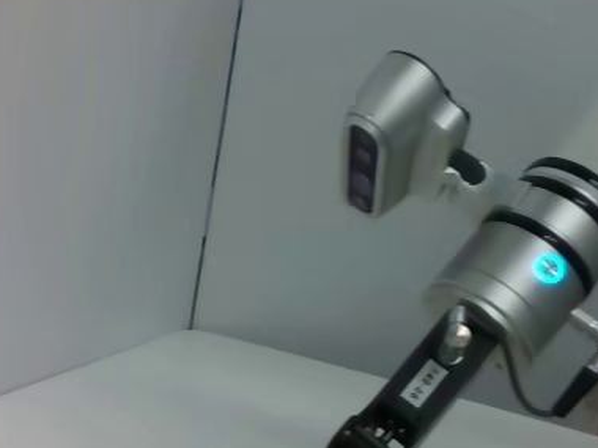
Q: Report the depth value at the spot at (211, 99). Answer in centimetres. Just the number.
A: 90.3
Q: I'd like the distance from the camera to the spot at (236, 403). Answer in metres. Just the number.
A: 0.754
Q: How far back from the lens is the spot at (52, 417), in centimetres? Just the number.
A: 65.5
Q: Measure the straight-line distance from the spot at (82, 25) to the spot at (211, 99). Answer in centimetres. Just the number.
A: 23.7
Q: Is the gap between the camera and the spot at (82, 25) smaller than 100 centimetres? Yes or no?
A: yes
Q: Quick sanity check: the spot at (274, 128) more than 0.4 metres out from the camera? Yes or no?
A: yes
